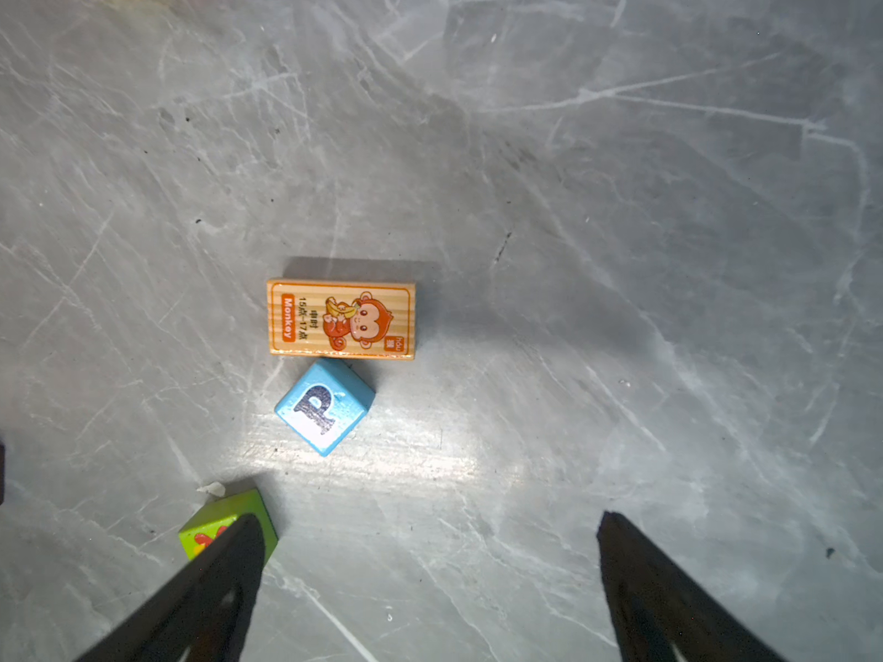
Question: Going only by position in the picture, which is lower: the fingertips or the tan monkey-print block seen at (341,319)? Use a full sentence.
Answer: The fingertips are lower in the picture.

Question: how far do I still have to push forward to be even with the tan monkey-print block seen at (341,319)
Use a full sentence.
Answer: Moving straight along its axis, the tool tip reaches the level of the tan monkey-print block seen at (341,319) after 7.3 cm.

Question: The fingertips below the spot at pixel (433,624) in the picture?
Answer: No.

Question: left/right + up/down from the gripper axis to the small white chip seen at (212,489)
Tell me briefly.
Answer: You'd move 10.3 cm left and 6.0 cm down.

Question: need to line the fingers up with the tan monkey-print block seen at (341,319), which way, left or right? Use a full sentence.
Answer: Measured against the claw, the tan monkey-print block seen at (341,319) lies left.

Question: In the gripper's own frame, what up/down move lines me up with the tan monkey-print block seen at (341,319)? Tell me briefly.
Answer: It's 2.1 cm up in the gripper's frame.

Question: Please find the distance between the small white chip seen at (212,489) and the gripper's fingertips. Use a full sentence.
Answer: The Euclidean distance from the gripper fingertips to the small white chip seen at (212,489) is 13.6 cm.

